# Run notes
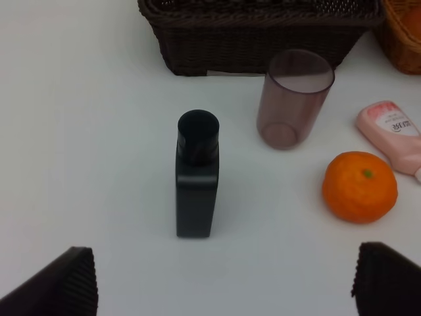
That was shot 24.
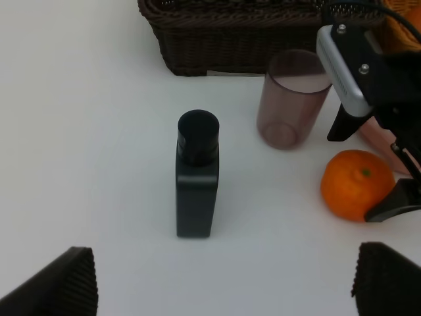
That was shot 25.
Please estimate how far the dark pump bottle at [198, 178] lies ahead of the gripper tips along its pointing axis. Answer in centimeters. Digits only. 16.5
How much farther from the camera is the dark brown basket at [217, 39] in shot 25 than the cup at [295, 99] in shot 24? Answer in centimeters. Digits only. 8.7
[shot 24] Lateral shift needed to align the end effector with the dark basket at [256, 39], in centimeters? 5.0 to the right
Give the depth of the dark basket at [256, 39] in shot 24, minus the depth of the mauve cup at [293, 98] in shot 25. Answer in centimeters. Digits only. 8.8
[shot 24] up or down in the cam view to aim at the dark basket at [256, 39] up
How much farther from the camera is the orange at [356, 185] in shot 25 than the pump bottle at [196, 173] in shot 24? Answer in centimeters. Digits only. 9.0
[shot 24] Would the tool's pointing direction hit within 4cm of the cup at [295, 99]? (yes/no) No.
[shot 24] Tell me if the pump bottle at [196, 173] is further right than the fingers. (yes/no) No.
